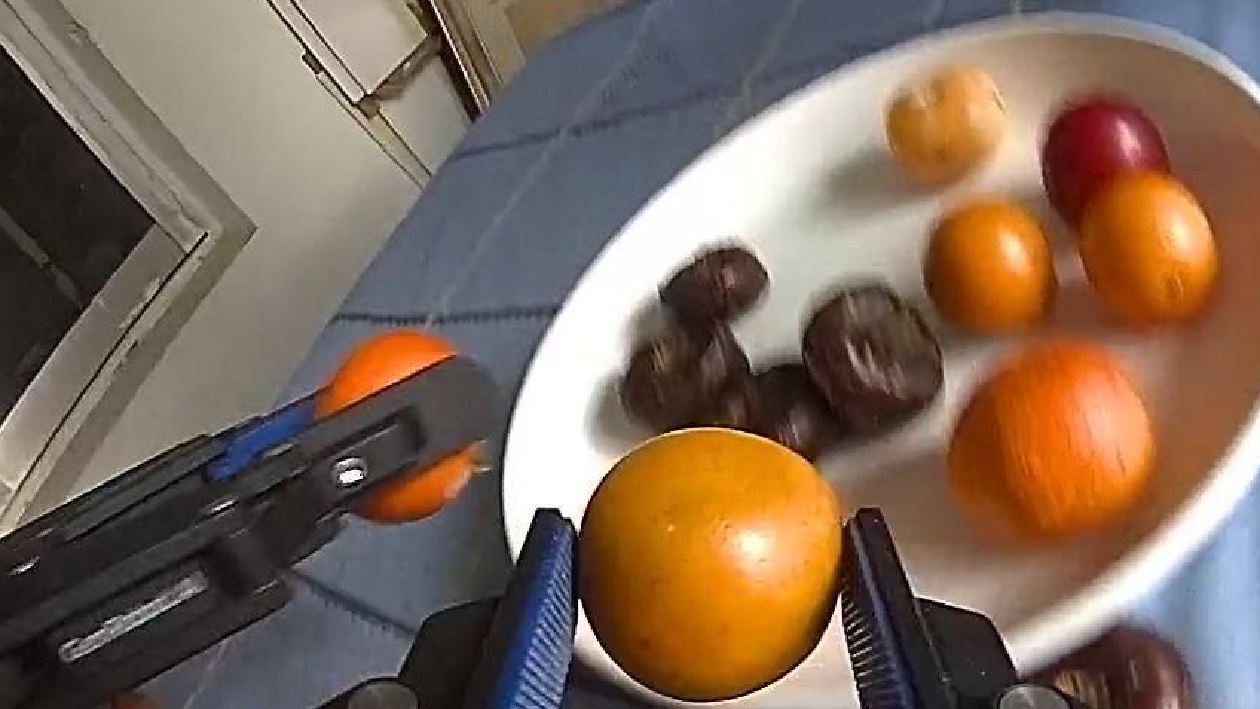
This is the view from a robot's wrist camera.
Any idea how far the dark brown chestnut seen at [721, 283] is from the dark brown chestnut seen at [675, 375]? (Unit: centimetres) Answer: about 4.0 centimetres
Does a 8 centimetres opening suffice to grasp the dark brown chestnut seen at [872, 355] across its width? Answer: yes
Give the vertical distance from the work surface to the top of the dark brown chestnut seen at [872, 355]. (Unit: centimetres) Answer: about 4.6 centimetres
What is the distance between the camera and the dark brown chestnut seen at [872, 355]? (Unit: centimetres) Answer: about 23.3 centimetres
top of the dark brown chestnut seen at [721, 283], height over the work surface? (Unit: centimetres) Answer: about 3.3 centimetres
